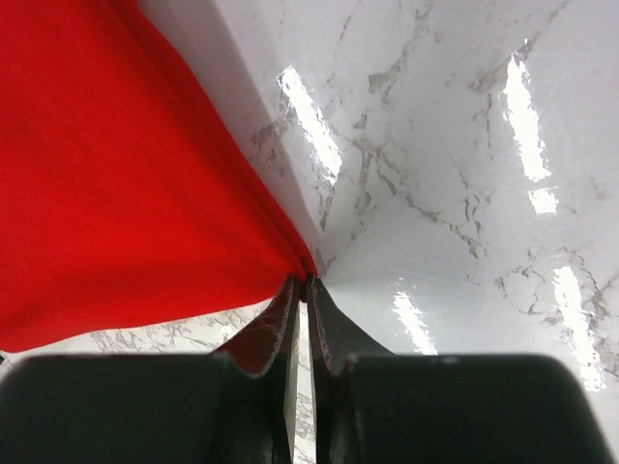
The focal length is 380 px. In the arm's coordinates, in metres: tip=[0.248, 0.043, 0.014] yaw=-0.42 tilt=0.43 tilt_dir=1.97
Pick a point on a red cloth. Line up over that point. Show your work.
Red cloth: pixel (138, 217)
Spot straight below the gripper: (307, 276)
Gap right in the image: about -0.068 m
Gap up in the image: about 0.021 m
Image right, in the arm's axes = (cos(yaw), sin(yaw)) = (cos(-0.42), sin(-0.42)) = (0.913, -0.408)
Image up, in the arm's axes = (-sin(yaw), cos(yaw)) = (0.408, 0.913)
Move = gap right * image right + gap up * image up = -0.068 * (0.913, -0.408) + 0.021 * (0.408, 0.913) = (-0.054, 0.047) m
Target = tip + move = (0.248, 0.043) + (-0.054, 0.047) = (0.194, 0.090) m
Distance to move = sqrt((-0.054)^2 + 0.047^2) = 0.072 m
Lined up before the move (within 0.02 m)? 0.072 >= 0.02, so no
